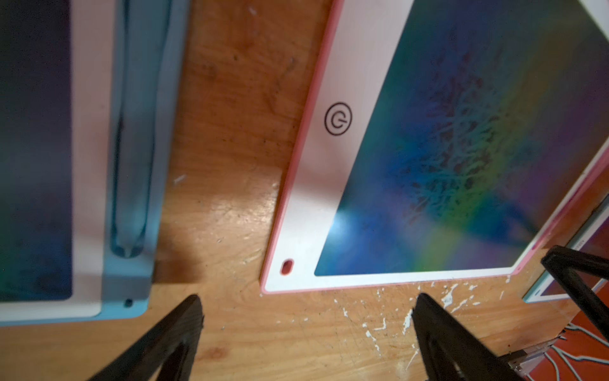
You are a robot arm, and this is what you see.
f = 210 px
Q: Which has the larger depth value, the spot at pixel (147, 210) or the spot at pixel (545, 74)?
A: spot at pixel (545, 74)
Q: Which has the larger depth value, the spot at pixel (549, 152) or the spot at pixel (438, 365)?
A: spot at pixel (549, 152)
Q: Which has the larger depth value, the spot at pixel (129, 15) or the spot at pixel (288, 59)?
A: spot at pixel (288, 59)
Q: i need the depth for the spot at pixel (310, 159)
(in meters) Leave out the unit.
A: 0.093
